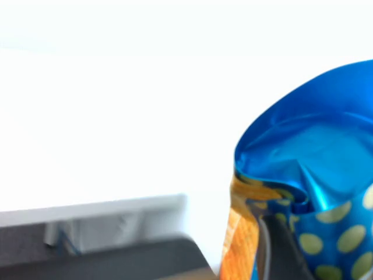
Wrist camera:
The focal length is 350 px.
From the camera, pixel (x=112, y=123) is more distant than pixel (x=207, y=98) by 185 millimetres.
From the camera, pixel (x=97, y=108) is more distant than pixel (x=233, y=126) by 230 millimetres.
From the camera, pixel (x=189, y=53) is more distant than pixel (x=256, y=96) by 88 millimetres.
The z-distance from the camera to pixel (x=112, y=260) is 571 millimetres.
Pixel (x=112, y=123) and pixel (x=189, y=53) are 278 millimetres apart.
